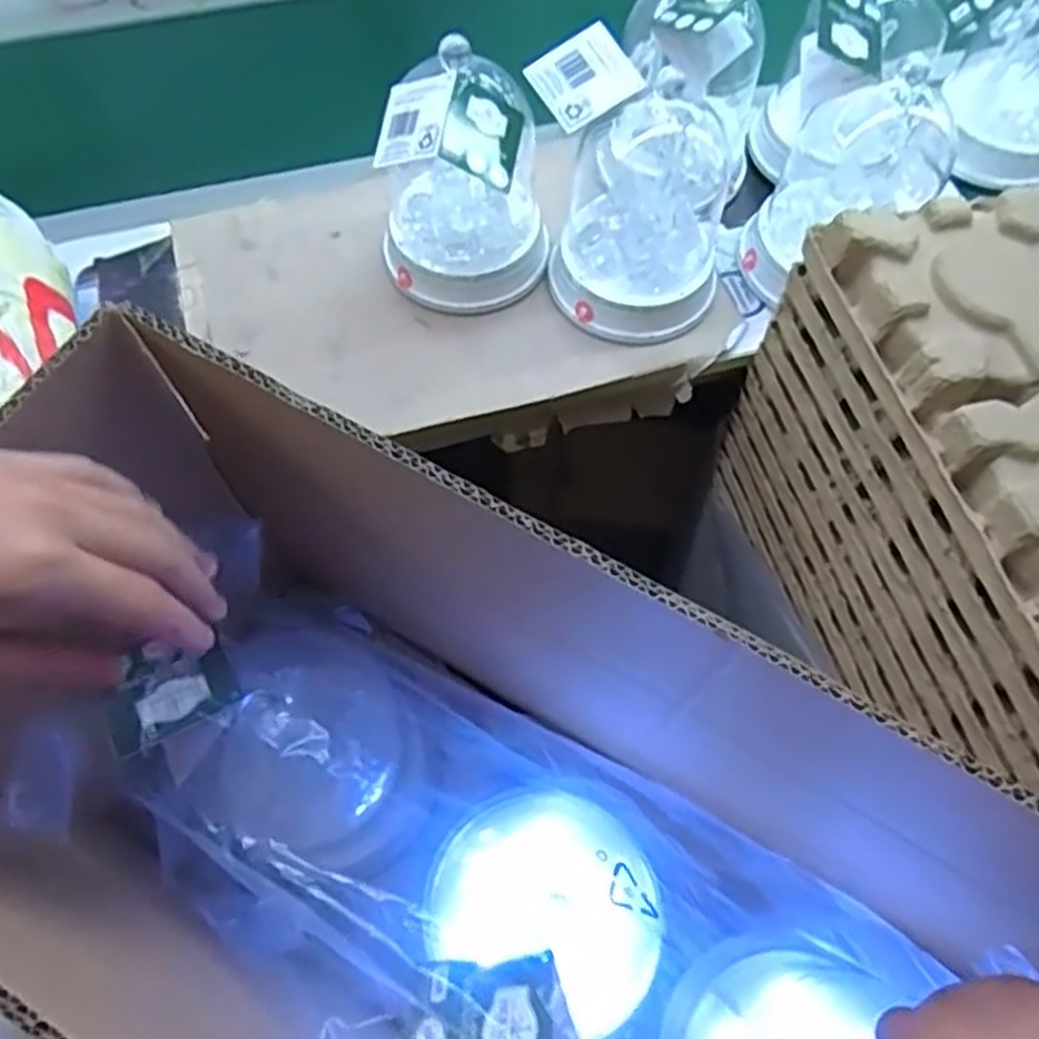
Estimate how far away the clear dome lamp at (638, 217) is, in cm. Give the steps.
Edge pixels: (646, 90), (646, 344)
True size ≈ 22.0 cm
Size in the image = 344 - 90 = 254 px
Focal length ≈ 820 px
Depth = focal length · true size / size in the image = 820 · 22.0 / 254 = 71.0 cm
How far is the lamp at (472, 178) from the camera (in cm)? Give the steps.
Edge pixels: (449, 33), (476, 314)
True size ≈ 24.1 cm
Size in the image = √((476 - 449)² + (314 - 33)²) = 282 px
Depth = focal length · true size / size in the image = 820 · 24.1 / 282 = 70.1 cm
